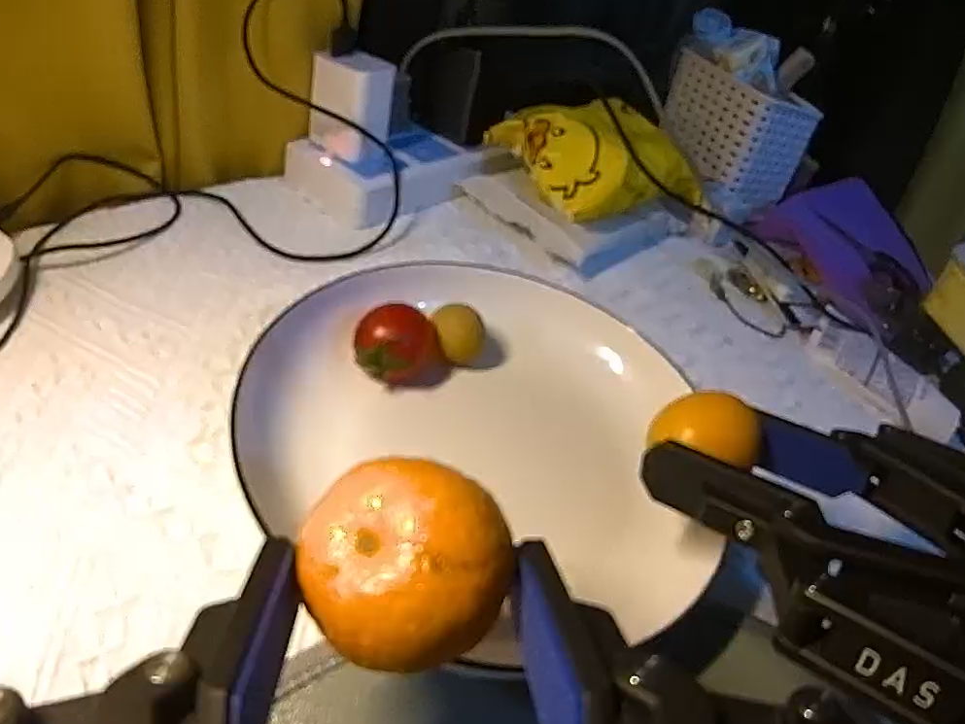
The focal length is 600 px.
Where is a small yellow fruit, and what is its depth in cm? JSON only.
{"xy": [461, 330], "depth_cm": 23.5}
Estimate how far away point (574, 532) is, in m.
0.20
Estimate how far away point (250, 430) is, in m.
0.18
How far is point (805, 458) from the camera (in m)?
0.16
